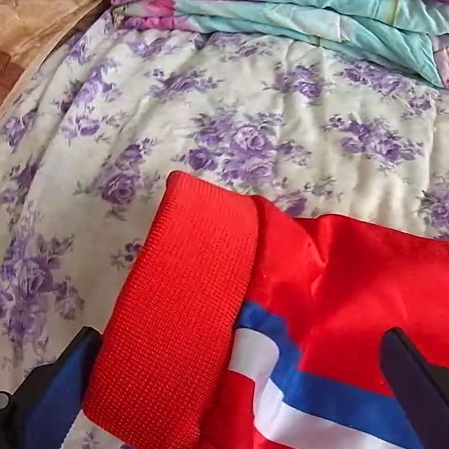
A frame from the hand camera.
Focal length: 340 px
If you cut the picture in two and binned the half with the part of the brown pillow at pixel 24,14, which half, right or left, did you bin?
Left
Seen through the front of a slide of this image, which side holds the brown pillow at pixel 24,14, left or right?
Left
